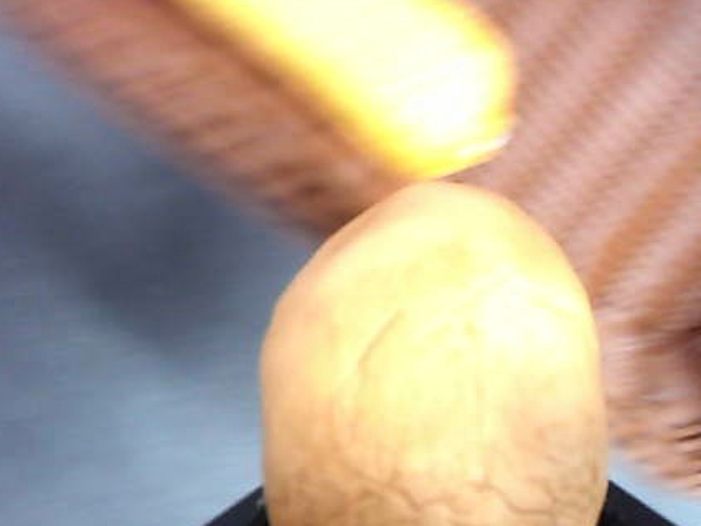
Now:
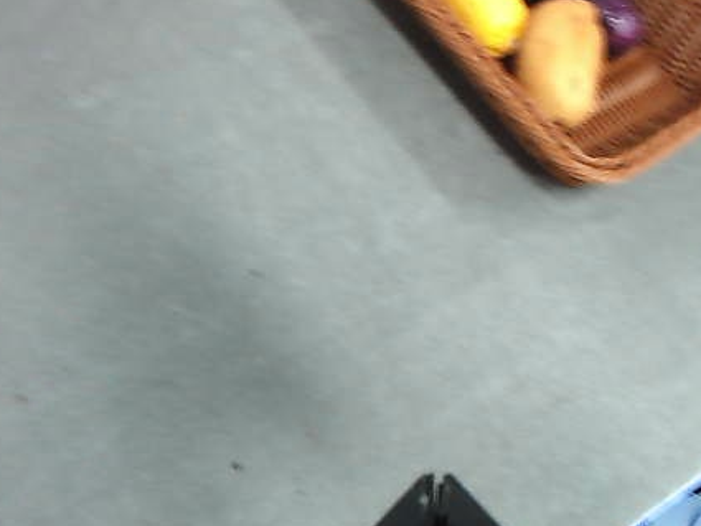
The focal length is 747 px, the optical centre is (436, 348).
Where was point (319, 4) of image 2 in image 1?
out of view
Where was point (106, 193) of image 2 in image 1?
out of view
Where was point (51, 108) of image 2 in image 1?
out of view
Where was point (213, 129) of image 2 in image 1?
out of view
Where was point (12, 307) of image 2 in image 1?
out of view
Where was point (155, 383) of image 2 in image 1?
out of view
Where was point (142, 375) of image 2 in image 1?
out of view
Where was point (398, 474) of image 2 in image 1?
out of view
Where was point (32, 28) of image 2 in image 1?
out of view
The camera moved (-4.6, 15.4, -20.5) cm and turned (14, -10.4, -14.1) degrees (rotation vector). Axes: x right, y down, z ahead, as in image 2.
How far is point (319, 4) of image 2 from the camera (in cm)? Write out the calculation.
Match in image 1: out of view, so can't triangulate
Depth: about 54.9 cm
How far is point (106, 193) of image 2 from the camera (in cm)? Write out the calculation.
Match in image 1: out of view, so can't triangulate
Depth: about 46.9 cm
